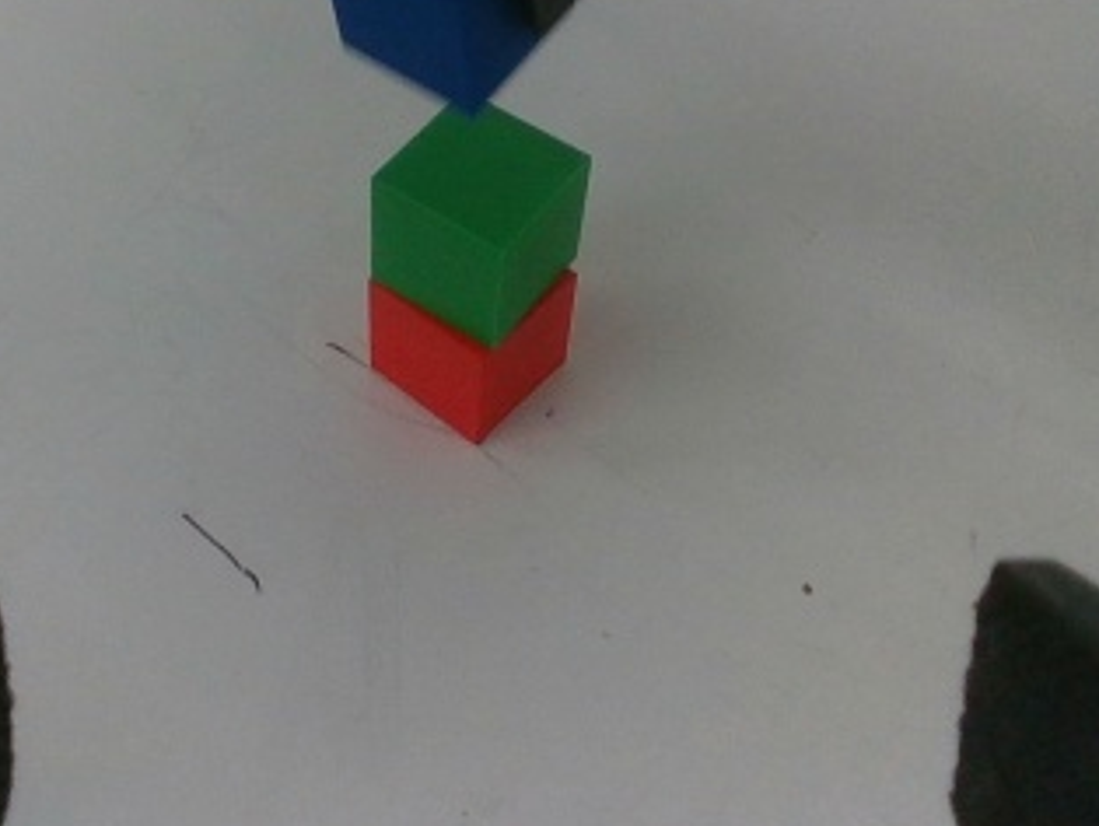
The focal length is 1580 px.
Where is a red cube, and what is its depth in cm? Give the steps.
Pixel: (467, 379)
Endpoints: (376, 364), (565, 354)
Size in pixels = √((565 − 376)² + (364 − 354)²) = 189 px
Physical size ≈ 6.6 cm
Distance = focal length × physical size / size in pixels = 1580 × 6.6 / 189 = 55.2 cm
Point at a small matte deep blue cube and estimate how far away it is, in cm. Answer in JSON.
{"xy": [421, 8], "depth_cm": 40.0}
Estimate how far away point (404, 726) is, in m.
0.48
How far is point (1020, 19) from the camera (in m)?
0.69
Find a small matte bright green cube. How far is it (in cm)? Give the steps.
Pixel: (484, 187)
Endpoints: (427, 310), (521, 122)
Size in pixels = √((521 − 427)² + (310 − 122)²) = 210 px
Physical size ≈ 6.8 cm
Distance = focal length × physical size / size in pixels = 1580 × 6.8 / 210 = 51.2 cm
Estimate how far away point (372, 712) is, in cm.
47.9
